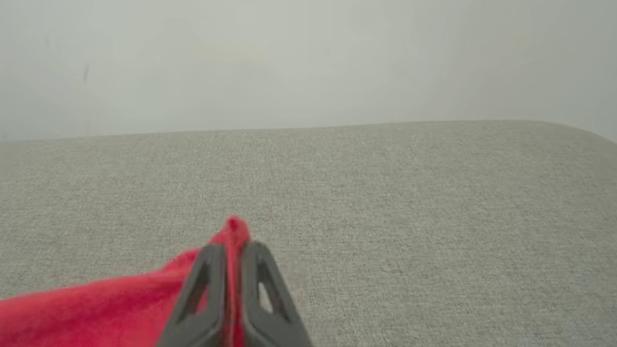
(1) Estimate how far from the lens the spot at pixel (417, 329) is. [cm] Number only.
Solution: 18.9
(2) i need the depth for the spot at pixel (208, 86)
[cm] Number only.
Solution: 51.7
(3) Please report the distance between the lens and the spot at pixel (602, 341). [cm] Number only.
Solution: 19.3
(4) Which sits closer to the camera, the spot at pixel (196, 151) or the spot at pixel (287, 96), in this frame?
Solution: spot at pixel (196, 151)
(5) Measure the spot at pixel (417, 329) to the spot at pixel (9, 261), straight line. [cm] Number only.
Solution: 20.2
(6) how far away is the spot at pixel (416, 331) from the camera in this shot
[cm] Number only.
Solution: 18.8
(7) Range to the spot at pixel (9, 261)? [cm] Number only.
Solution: 20.8
